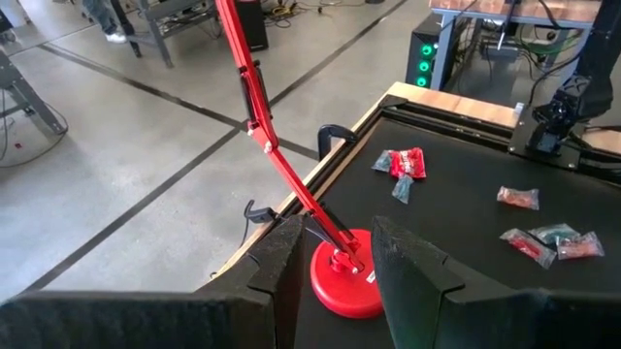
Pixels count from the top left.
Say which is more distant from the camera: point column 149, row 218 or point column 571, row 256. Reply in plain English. I think point column 149, row 218.
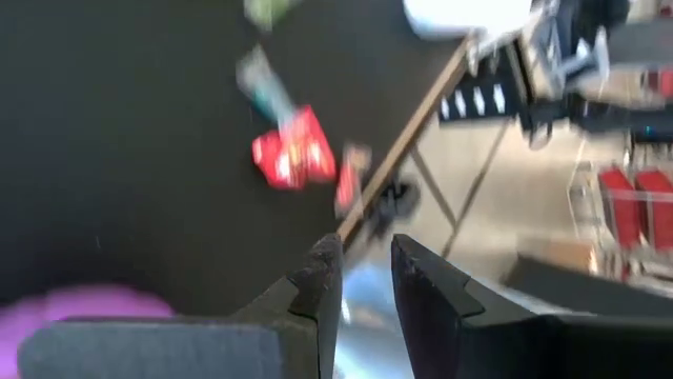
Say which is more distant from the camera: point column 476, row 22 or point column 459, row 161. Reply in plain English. I think point column 459, row 161.
